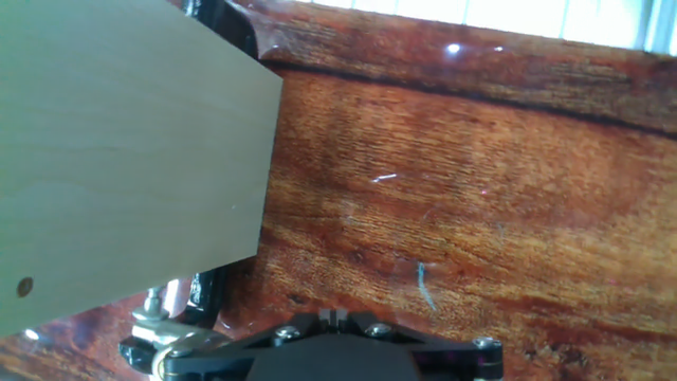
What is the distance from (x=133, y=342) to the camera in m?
0.329

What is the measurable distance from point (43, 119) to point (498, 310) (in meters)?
0.350

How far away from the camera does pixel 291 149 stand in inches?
17.53

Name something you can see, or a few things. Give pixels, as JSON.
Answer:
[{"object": "tap", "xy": [174, 344]}]

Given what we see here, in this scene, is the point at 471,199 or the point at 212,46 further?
the point at 471,199

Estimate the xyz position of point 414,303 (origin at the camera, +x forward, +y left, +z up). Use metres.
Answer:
(0.417, -0.063, -0.102)

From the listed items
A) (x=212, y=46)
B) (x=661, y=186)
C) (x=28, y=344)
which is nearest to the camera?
(x=212, y=46)

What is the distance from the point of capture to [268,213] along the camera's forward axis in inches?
17.70

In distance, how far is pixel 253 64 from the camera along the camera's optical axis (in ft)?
1.251

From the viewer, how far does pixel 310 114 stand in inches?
17.38

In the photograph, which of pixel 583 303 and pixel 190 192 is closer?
pixel 190 192

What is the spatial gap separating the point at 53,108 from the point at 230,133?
0.165 m

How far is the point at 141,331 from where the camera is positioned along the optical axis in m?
0.324

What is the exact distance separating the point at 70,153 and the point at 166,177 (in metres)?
0.077

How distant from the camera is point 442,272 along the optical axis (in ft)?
1.350

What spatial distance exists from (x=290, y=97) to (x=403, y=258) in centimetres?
18.1

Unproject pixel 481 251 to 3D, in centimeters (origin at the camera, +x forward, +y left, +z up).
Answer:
(40.4, -11.8, -5.5)

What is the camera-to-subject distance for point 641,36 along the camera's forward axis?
0.379m
